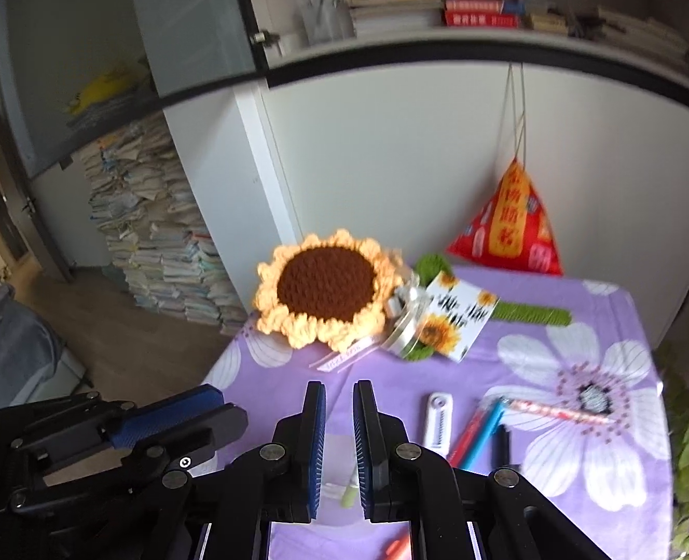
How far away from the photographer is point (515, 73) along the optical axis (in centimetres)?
41.8

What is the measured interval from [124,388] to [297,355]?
1.174 metres

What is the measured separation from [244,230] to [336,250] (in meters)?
0.443

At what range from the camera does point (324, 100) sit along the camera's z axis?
1.886ft

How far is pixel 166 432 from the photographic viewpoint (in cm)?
10.0

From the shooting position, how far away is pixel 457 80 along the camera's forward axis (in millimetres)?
468

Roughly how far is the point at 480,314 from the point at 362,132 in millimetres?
431

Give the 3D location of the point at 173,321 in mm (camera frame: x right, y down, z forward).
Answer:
(-830, 185, 1382)

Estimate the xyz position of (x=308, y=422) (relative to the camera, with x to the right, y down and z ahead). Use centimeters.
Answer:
(-1.1, 4.3, 8.9)

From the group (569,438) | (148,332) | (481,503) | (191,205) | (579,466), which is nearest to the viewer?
(481,503)

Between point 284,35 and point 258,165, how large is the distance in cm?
32.9

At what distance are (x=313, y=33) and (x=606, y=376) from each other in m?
0.760

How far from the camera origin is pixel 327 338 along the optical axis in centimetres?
36.1

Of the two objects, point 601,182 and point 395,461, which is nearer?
point 395,461

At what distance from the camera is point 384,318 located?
15.47 inches

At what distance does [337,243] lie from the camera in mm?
488

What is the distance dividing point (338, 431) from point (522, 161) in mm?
559

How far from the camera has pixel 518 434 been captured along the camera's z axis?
10.10 inches

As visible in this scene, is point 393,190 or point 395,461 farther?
point 393,190

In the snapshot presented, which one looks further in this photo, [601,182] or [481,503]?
[601,182]

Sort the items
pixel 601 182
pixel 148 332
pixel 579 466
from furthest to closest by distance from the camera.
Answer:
1. pixel 148 332
2. pixel 601 182
3. pixel 579 466

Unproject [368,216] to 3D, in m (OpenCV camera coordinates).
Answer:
(0.053, -0.145, 0.716)

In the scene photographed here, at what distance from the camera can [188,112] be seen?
0.603 m
